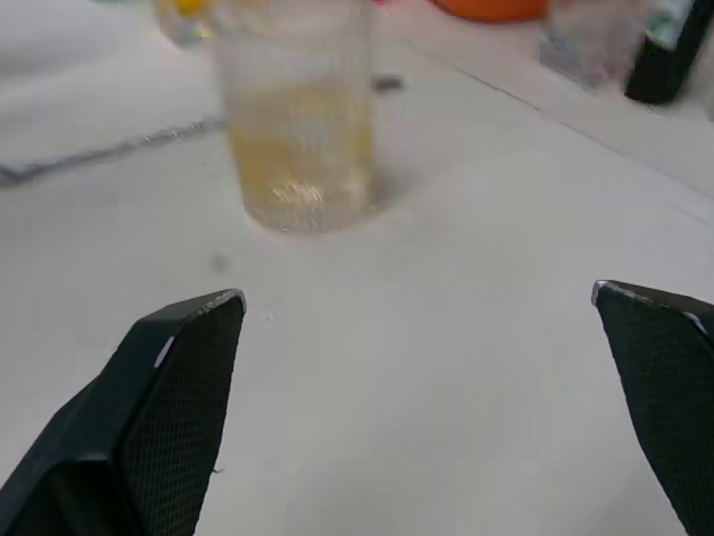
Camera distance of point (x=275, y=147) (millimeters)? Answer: 217 millimeters or so.
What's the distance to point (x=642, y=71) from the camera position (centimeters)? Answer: About 32.9 centimeters from the camera.
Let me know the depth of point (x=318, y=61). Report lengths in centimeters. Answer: Roughly 19.3 centimeters.
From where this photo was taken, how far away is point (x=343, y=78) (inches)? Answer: That's 7.9 inches.
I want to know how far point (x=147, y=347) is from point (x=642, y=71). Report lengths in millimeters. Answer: Best guess: 365 millimeters.
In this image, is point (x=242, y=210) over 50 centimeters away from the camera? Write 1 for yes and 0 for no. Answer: 0
